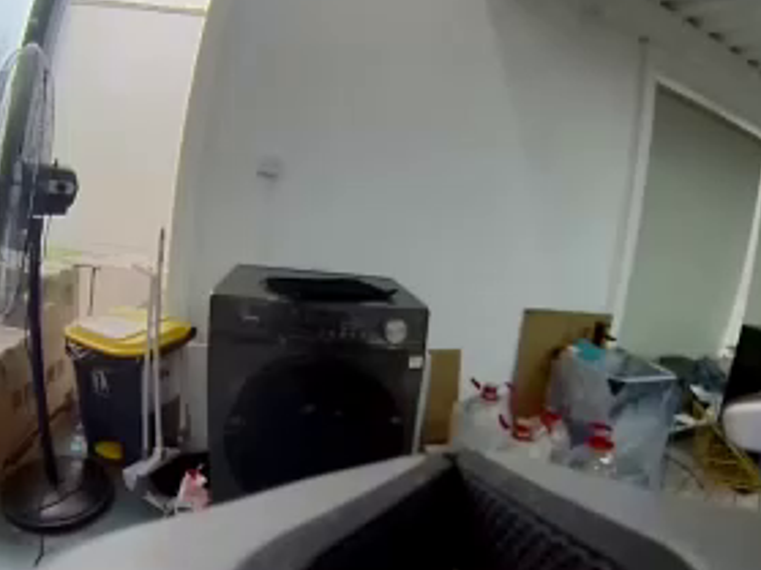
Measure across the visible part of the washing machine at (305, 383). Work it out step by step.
Real span ≈ 59.2 cm
Edge pixels: (208, 383), (424, 383)
Span in pixels = 424 - 208 = 216 px
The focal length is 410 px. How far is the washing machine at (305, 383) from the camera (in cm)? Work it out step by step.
Depth = focal length × real span / span in pixels = 410 × 59.2 / 216 = 112.4 cm
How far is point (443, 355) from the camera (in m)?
1.945
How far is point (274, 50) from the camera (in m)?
1.566
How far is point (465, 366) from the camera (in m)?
2.044
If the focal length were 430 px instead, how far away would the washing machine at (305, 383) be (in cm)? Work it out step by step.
Depth = focal length × real span / span in pixels = 430 × 59.2 / 216 = 117.9 cm
